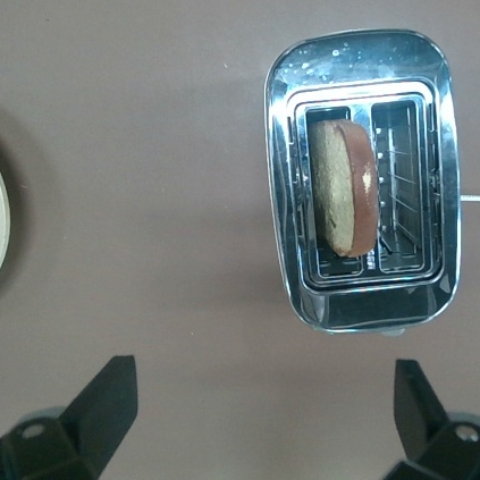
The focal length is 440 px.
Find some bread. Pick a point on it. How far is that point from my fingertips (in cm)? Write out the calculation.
Where the fingertips would meet: pixel (270, 369), depth: about 16.4 cm
Bread: pixel (339, 148), depth: about 32.1 cm
Ahead = object depth - fingertip depth = 32.1 - 16.4 = 15.7 cm
Right of the fingertips: about 4.1 cm
Down from the fingertips: about -10.5 cm
Distance = sqrt(ahead^2 + right^2 + down^2) = sqrt(15.7^2 + 4.1^2 + (-10.5)^2) = 19.3 cm
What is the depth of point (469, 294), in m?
0.56
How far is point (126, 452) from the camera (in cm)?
60.2
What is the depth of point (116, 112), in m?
0.53
